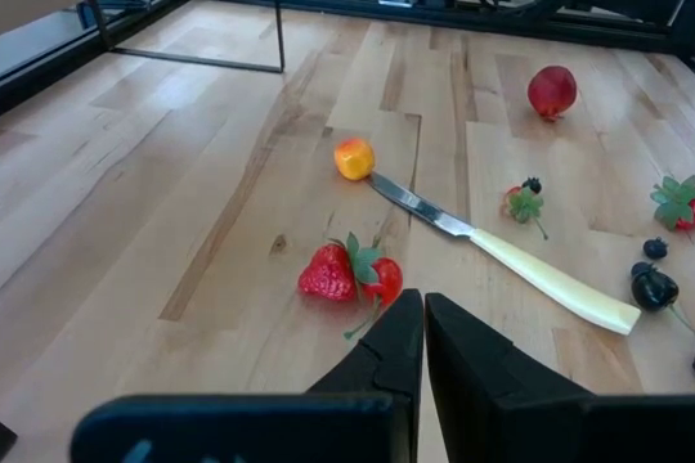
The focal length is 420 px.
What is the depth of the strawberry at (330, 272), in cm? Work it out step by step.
Physical size ≈ 3.1 cm
Edge pixels: (324, 297), (338, 242)
Size in pixels = √((338 − 324)² + (297 − 242)²) = 57 px
Depth = focal length × physical size / size in pixels = 420 × 3.1 / 57 = 22.8 cm
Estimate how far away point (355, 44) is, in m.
0.535
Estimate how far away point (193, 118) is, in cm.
37.4
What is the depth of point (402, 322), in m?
0.085
